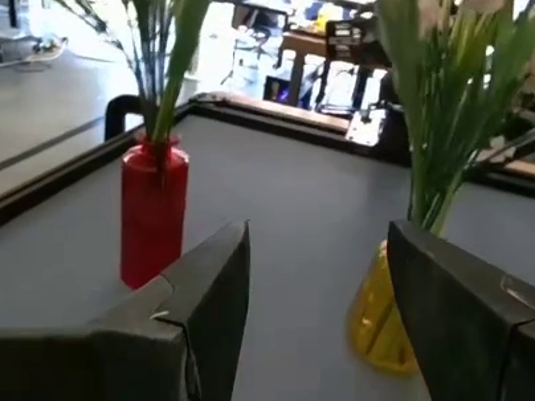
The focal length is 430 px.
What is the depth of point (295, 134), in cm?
75.5
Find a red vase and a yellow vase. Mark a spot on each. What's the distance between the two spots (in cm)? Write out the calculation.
Red vase: pixel (152, 189), depth ≈ 33.4 cm
Yellow vase: pixel (379, 342), depth ≈ 32.3 cm
Gap in the image plane ≈ 20.9 cm
Depth gap = 33.4 − 32.3 = 1.1 cm
Straight-line distance = √(gap in the image plane² + depth gap²) = √(20.9² + 1.1²) = 20.9 cm
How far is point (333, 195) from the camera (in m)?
0.584
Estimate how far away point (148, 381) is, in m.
0.045
